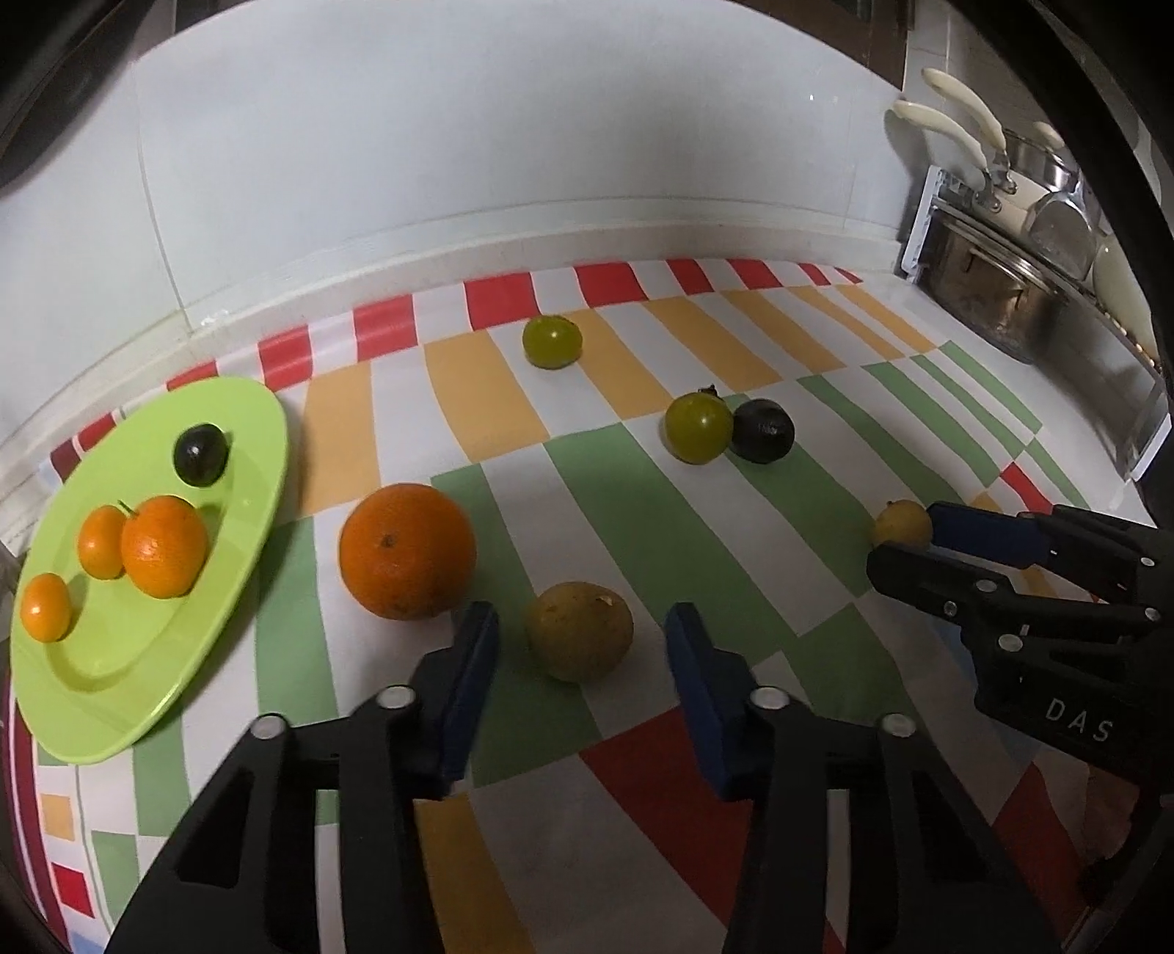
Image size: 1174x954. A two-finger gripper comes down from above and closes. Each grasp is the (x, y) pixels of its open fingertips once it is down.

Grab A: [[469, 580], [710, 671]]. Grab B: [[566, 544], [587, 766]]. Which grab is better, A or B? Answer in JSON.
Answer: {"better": "B", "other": "blocked"}

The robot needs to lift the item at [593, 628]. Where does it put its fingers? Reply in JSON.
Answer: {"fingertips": [[486, 638], [668, 646]]}

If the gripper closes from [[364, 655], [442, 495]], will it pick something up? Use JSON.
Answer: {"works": true}

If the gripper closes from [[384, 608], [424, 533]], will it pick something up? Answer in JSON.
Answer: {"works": false, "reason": "too_narrow"}

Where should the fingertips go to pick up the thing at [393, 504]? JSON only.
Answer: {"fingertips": [[329, 619], [506, 527]]}

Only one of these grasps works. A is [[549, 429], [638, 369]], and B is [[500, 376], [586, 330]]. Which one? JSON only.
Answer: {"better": "B", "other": "misses"}

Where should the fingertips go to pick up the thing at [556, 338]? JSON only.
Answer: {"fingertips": [[495, 355], [612, 354]]}

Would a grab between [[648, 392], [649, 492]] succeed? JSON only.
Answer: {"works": false, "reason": "slips"}

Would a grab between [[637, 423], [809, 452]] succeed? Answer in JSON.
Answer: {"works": true}

